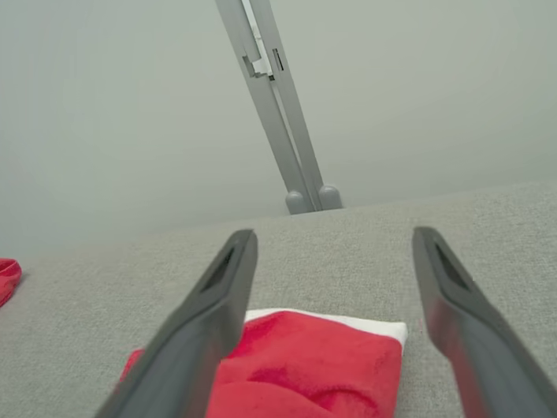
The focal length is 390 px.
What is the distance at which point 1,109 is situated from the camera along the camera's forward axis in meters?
0.828

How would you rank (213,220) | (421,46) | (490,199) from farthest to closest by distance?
1. (213,220)
2. (421,46)
3. (490,199)

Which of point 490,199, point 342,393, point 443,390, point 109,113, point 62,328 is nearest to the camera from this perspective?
point 342,393

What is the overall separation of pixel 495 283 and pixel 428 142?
1.433 feet

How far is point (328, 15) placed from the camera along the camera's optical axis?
583 mm

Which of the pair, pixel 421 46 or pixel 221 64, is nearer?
pixel 421 46

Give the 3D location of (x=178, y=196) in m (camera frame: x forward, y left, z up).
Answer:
(0.847, 0.208, 0.025)

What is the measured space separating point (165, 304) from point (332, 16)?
1.549 ft

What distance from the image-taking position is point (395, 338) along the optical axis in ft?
0.724

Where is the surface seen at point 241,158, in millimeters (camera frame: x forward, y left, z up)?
(760, 69, 96)

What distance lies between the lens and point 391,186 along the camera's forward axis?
2.345ft

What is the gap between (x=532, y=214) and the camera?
0.313 metres

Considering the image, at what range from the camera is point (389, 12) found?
55.8cm

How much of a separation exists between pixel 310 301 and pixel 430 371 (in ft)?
0.354

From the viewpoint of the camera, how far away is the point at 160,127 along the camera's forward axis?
0.764 metres

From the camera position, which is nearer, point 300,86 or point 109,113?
point 300,86

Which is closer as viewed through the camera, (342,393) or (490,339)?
(490,339)

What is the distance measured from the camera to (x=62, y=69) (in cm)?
74.8

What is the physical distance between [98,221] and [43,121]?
0.798 ft

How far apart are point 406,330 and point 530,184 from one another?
23.3cm

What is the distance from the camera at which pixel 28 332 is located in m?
0.403

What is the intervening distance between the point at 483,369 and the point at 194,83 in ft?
2.309

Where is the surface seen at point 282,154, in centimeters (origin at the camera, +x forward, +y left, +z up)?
(73.7, -0.9, 10.1)
